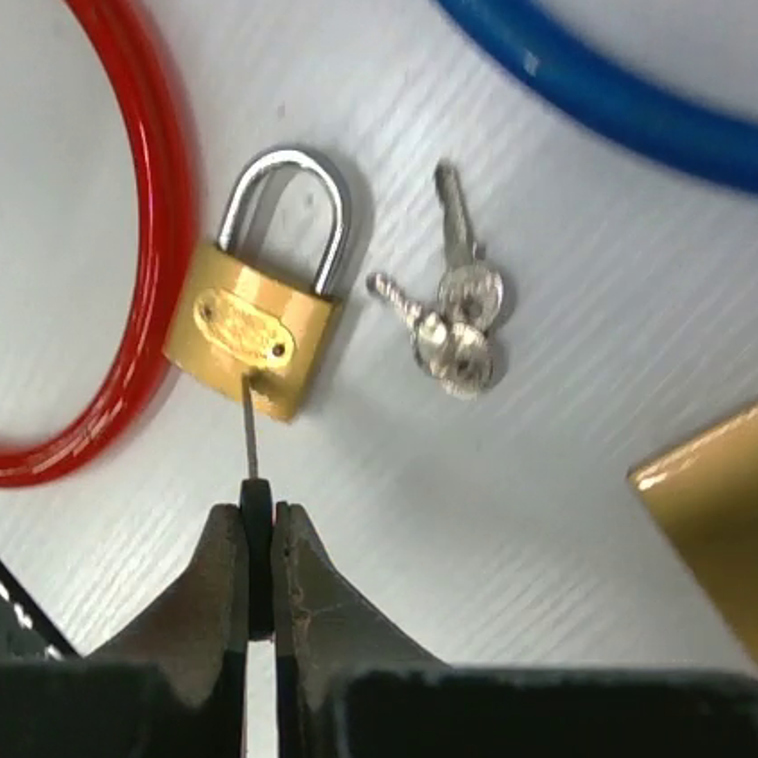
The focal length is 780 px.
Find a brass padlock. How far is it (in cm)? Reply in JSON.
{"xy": [248, 323], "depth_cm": 17.7}
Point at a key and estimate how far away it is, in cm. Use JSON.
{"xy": [454, 353], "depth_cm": 16.4}
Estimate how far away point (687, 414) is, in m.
0.146
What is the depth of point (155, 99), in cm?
18.0
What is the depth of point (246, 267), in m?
0.175
